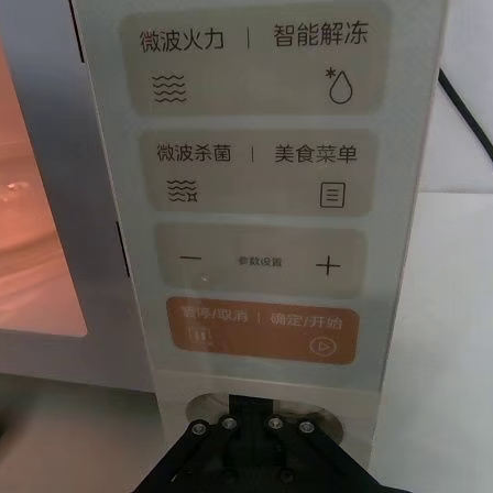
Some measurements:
(1) how long is the thing, the orange key at (261, 331)
Solution: 2.3 in
